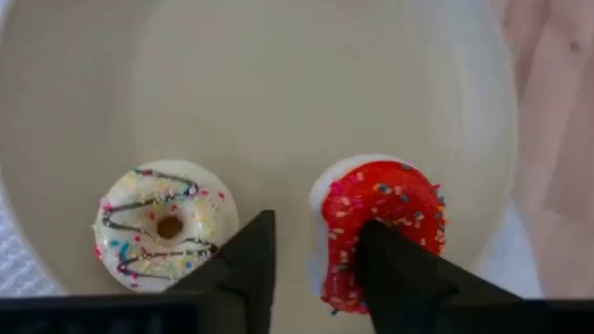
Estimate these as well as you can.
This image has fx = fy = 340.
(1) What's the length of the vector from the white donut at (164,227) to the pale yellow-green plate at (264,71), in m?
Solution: 0.079 m
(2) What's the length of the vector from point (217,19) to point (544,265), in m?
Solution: 0.204 m
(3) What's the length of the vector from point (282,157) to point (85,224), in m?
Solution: 0.080 m
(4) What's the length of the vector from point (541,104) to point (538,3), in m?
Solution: 0.059 m
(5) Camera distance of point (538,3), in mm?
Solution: 193 mm
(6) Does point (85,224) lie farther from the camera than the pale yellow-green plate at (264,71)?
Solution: nope
